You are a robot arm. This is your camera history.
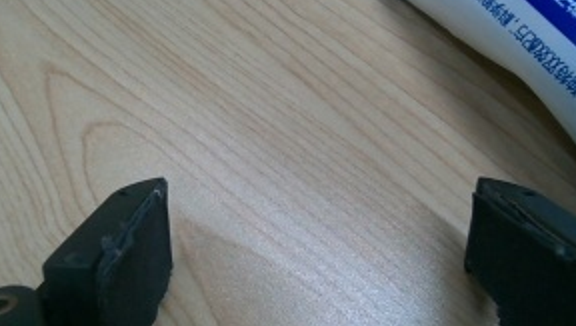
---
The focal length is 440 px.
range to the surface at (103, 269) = 2.4 inches
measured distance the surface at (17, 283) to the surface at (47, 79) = 2.6 inches
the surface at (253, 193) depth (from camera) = 4.5 inches
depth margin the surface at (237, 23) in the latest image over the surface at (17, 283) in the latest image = 1.8 inches
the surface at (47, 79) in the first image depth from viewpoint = 5.4 inches
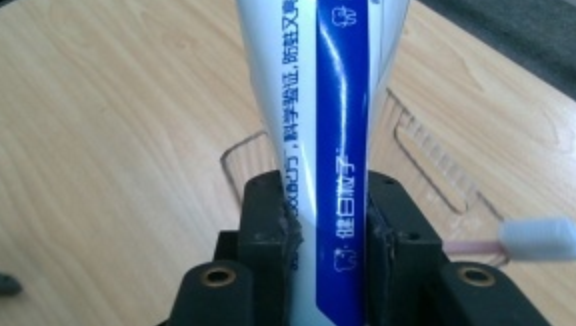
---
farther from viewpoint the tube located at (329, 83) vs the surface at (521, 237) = the surface at (521, 237)
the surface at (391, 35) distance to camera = 3.5 inches
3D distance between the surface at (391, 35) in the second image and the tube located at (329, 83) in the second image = 0.7 inches
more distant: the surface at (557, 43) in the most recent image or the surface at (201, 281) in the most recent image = the surface at (557, 43) in the most recent image
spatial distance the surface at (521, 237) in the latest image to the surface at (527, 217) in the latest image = 6.6 inches
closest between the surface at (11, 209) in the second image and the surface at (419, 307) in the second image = the surface at (419, 307) in the second image
